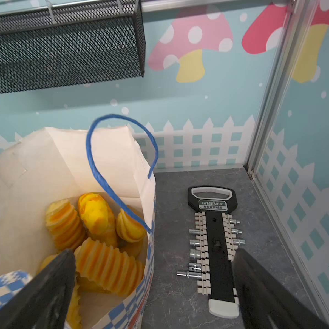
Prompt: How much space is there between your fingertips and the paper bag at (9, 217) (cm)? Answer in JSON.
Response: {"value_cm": 30.6}

